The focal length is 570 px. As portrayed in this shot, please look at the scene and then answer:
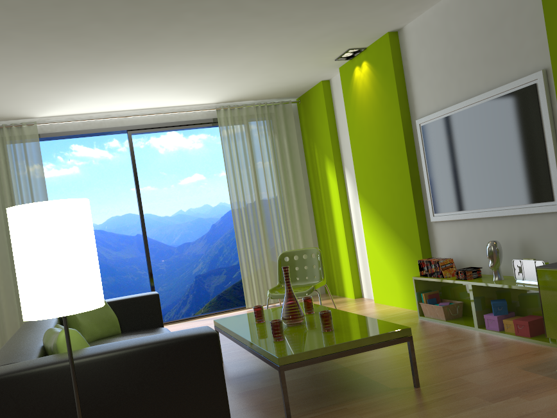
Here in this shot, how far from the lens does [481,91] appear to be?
172 inches

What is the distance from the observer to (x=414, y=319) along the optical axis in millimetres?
5102

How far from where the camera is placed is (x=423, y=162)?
5.18m

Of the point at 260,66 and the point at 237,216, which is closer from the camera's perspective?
the point at 260,66

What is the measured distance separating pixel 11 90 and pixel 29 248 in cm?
397

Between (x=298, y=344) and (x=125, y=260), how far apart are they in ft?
33.6

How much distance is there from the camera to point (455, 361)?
3.62 metres

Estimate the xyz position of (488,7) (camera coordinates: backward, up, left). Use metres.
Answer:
(-4.19, 1.47, -1.53)

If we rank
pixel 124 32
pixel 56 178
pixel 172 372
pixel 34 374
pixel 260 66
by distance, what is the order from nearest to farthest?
pixel 34 374
pixel 172 372
pixel 124 32
pixel 260 66
pixel 56 178

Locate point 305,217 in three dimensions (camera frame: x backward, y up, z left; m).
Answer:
(-7.46, -0.12, -0.35)

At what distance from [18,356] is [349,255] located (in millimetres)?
4682

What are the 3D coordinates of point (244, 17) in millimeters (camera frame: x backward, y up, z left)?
(-4376, 1463, 257)

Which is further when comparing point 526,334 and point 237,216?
point 237,216

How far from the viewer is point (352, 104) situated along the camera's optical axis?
6.17 meters

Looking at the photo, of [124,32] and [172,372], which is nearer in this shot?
[172,372]

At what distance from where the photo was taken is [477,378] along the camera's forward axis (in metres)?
3.24

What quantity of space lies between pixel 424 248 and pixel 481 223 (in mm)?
802

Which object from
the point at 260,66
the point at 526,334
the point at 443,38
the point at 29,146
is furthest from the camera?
the point at 29,146

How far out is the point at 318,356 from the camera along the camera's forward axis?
305cm

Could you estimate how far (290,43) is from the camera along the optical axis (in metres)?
5.22

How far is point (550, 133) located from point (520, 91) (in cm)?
39

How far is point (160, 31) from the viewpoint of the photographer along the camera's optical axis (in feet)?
14.5

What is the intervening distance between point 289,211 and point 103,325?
139 inches
